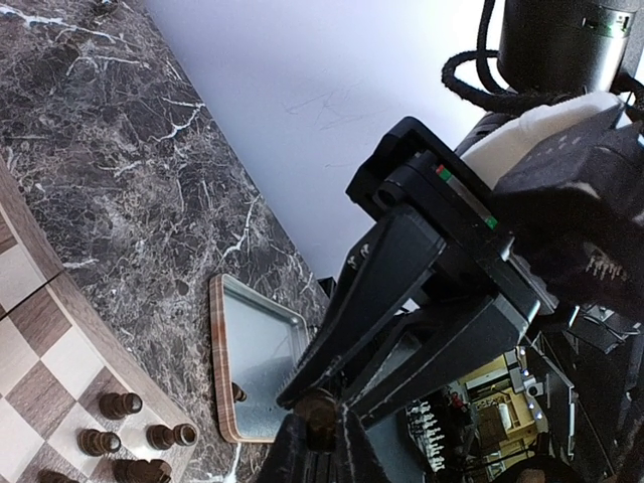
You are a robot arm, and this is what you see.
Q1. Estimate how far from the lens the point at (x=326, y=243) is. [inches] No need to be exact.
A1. ~27 in.

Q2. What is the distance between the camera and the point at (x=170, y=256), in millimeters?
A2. ~302 mm.

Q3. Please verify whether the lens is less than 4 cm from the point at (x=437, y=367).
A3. No.

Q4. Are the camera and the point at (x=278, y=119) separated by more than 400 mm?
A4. Yes.

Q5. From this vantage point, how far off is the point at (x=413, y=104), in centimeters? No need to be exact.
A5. ~54 cm.

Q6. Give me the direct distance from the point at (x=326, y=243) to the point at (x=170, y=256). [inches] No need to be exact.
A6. ~16 in.

